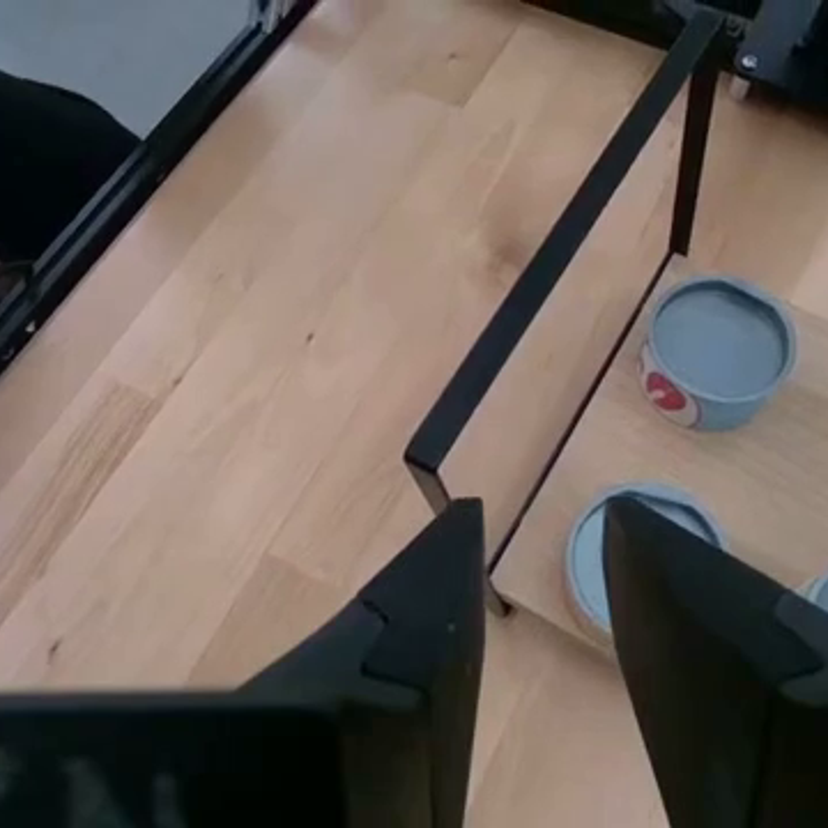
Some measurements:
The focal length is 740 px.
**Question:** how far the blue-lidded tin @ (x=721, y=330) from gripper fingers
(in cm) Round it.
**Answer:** approx. 25 cm

